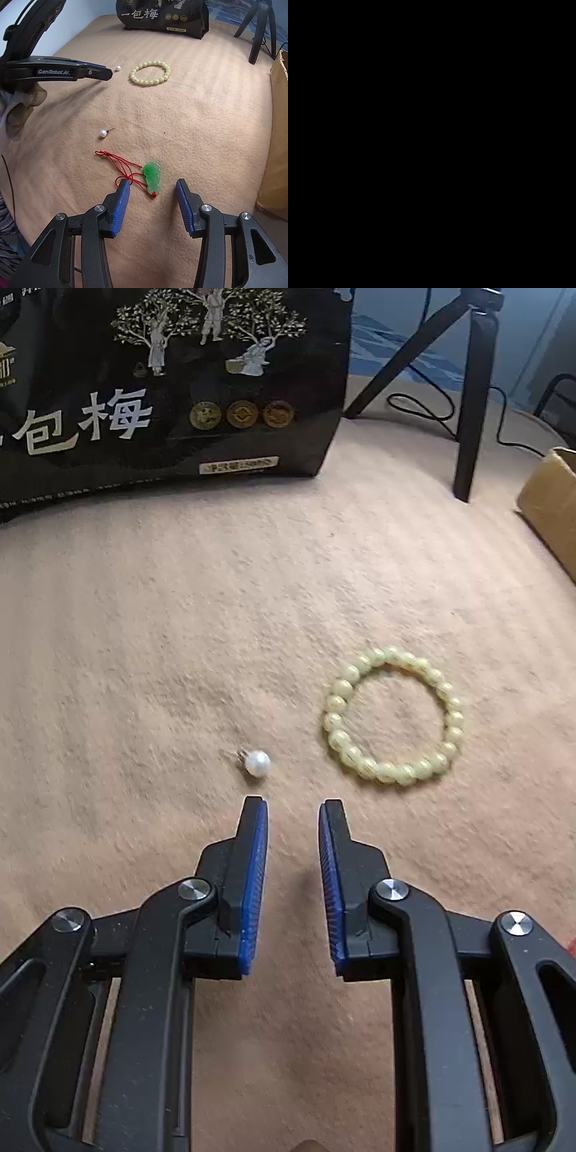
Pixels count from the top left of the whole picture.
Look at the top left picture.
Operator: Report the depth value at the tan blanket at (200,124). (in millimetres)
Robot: 142 millimetres
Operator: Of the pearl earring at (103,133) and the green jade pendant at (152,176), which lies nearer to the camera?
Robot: The green jade pendant
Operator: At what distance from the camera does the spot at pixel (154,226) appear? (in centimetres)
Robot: 11.5 centimetres
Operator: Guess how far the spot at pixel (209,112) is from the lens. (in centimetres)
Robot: 14.5 centimetres
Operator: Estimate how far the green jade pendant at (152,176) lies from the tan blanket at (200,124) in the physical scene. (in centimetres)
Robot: 7.7 centimetres
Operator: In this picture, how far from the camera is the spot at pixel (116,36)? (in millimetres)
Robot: 276 millimetres
